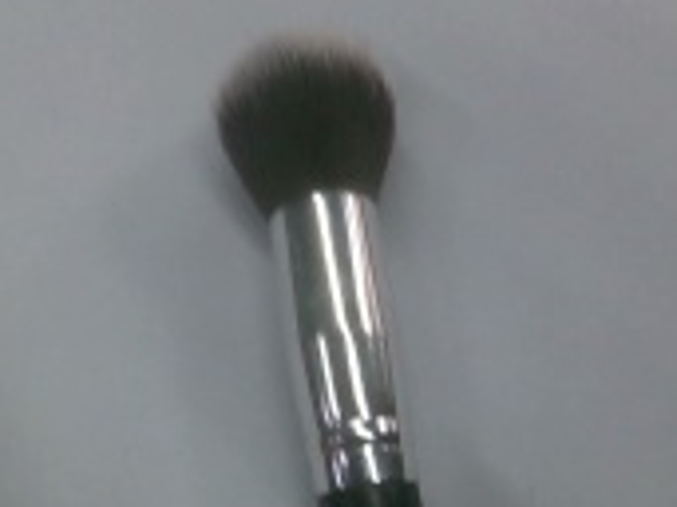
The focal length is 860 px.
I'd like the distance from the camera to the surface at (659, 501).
Around 14.7 cm
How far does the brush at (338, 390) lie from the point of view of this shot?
Around 13.9 cm
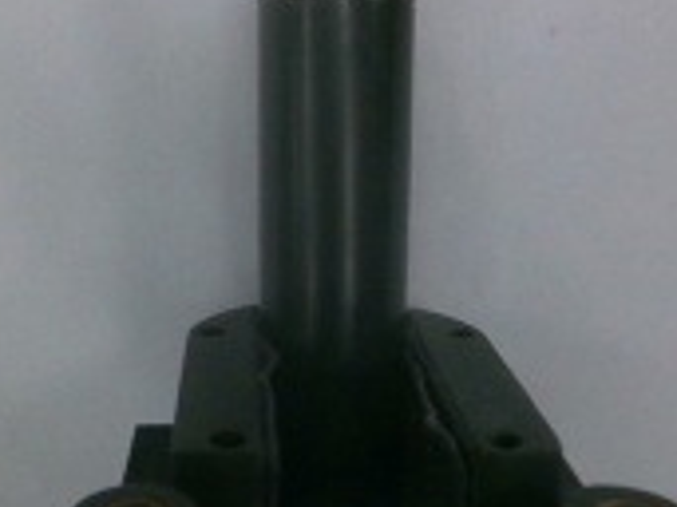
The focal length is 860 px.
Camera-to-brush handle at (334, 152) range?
Around 7.4 cm
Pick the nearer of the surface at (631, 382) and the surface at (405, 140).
The surface at (405, 140)
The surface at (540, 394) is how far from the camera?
Around 10.9 cm
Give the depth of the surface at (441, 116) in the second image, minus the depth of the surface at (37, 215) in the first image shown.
-6.6 cm
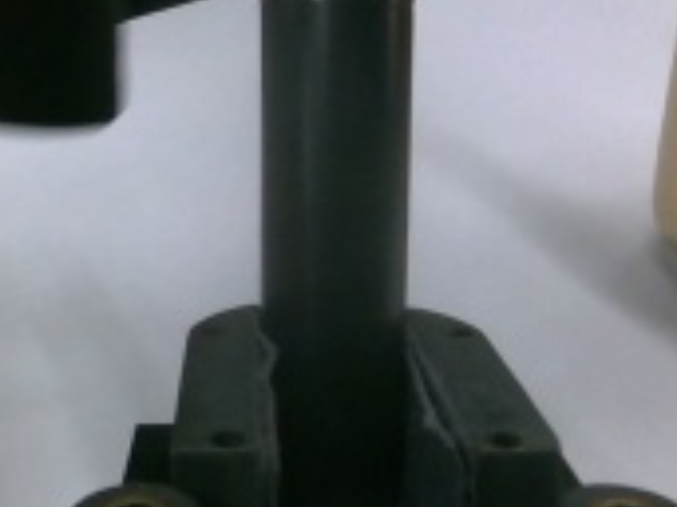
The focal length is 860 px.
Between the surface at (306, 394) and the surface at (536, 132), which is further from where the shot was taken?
The surface at (536, 132)
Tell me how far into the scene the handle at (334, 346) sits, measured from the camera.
Around 7.8 cm
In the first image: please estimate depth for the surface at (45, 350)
Around 15.9 cm
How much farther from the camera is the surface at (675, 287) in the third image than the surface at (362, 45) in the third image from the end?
6.4 cm
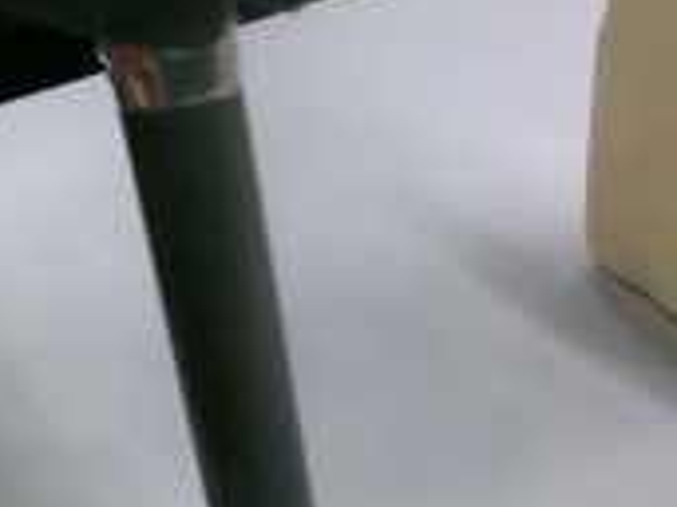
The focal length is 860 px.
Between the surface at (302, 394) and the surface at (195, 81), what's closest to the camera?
The surface at (195, 81)
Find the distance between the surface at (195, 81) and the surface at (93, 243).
Around 23.7 cm
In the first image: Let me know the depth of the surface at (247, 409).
Around 15.4 cm
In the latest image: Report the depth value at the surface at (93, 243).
Around 32.5 cm
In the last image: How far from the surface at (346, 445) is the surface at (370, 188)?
Around 13.5 cm
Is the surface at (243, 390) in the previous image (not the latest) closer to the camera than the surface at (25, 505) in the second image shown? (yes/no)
Yes
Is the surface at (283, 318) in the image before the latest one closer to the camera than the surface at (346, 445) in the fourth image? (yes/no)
Yes
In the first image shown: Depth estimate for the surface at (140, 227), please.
Around 17.0 cm
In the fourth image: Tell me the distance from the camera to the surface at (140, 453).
Around 22.9 cm
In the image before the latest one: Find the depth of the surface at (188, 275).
Around 27.7 cm
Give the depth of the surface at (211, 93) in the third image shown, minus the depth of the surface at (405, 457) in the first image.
24.9 cm
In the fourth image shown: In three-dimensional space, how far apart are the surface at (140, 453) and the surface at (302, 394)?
Around 4.8 cm
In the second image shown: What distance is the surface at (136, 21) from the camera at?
Around 10.2 cm
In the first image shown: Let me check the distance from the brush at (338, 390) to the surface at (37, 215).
Around 7.5 cm
